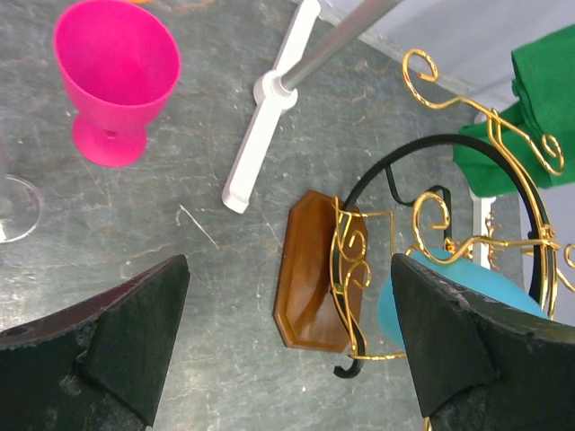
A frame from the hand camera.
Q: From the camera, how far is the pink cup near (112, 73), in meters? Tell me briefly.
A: The distance between the lens and the pink cup near (112, 73) is 0.315 meters.
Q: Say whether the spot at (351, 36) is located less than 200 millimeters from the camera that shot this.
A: no
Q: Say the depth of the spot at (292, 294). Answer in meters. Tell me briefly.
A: The spot at (292, 294) sits 0.455 meters from the camera.
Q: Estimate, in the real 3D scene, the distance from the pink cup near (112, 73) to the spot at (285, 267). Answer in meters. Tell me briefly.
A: The pink cup near (112, 73) and the spot at (285, 267) sit about 0.290 meters from each other.
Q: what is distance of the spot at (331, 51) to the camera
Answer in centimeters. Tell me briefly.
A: The distance between the lens and the spot at (331, 51) is 38.4 centimeters.
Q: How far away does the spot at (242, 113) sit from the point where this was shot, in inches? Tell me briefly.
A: The depth of the spot at (242, 113) is 18.8 inches.
